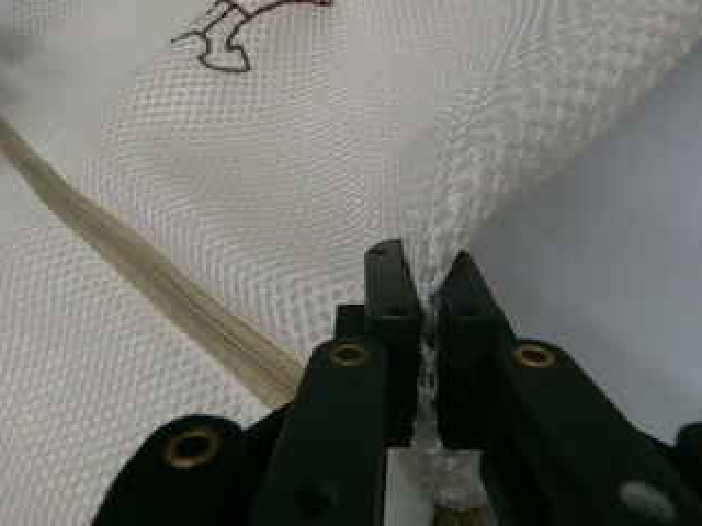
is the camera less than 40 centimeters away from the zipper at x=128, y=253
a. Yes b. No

a

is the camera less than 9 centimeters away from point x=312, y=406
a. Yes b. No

a

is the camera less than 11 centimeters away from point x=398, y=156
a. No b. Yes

a

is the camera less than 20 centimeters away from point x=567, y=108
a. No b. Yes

b

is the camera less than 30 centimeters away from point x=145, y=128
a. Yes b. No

a

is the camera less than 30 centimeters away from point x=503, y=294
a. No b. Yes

b

